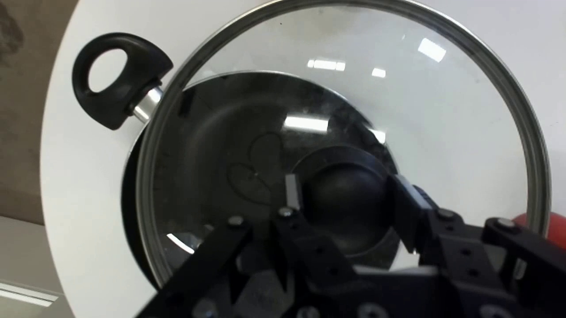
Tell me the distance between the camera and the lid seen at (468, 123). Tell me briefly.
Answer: 36.0 cm or so.
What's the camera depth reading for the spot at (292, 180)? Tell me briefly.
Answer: Roughly 15.6 cm.
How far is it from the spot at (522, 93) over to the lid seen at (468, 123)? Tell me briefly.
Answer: Around 16.8 cm, point to point.
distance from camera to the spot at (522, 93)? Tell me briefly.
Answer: Somewhere near 20.2 cm.
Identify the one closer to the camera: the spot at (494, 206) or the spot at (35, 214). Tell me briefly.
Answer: The spot at (494, 206), by the look of it.
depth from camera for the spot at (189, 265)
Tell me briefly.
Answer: Roughly 9.5 cm.
